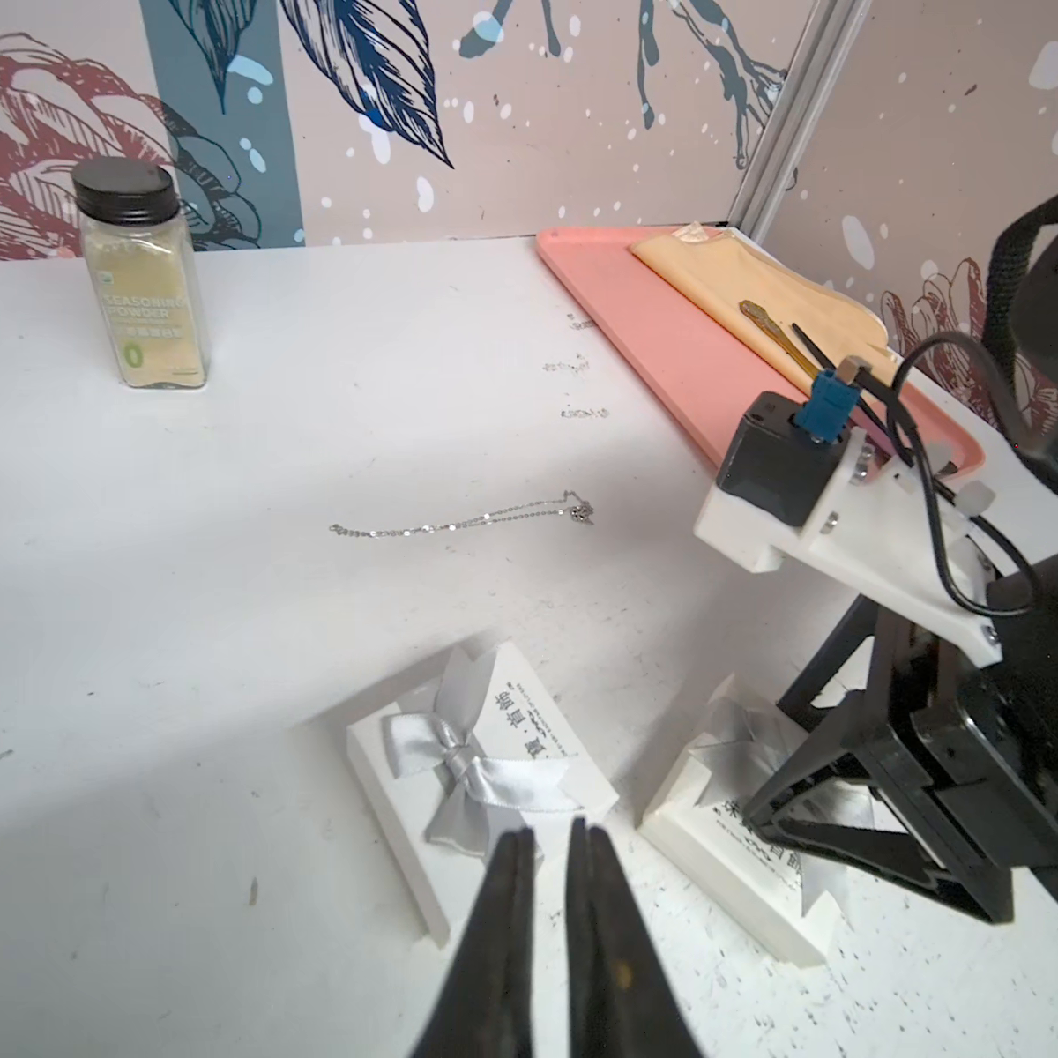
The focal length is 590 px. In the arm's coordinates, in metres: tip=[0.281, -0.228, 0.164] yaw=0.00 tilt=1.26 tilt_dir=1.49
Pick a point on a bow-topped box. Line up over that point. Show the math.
Bow-topped box: pixel (473, 762)
Where the gripper would land: (441, 1011)
Offset right in the picture ~ -0.001 m
Offset up in the picture ~ 0.061 m
Picture right, in the arm's axes = (cos(yaw), sin(yaw)) = (cos(0.00), sin(0.00)) = (1.000, 0.000)
Picture up, in the arm's axes = (-sin(yaw), cos(yaw)) = (0.000, 1.000)
Move = offset right * picture right + offset up * picture up = -0.001 * (1.000, 0.000) + 0.061 * (0.000, 1.000) = (-0.001, 0.061) m
Goal = tip + move = (0.281, -0.228) + (-0.001, 0.061) = (0.280, -0.167) m
Length of the move = sqrt((-0.001)**2 + 0.061**2) = 0.061 m
Already lined up (within 0.02 m)? 0.061 >= 0.02, so no
